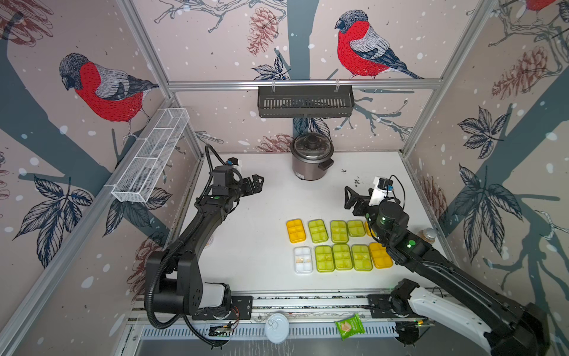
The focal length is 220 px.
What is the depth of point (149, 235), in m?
0.857
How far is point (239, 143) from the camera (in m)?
1.239
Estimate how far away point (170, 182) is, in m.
1.015
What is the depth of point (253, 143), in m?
1.244
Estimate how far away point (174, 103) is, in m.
0.987
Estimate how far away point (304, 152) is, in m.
0.977
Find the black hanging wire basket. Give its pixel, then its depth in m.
(273, 101), 0.958 m
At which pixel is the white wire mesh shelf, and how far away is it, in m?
(137, 182), 0.715 m
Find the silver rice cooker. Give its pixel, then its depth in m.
(312, 152), 0.977 m
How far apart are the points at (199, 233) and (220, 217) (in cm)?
9.3
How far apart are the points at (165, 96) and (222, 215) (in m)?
0.695
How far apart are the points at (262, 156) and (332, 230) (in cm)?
60.6
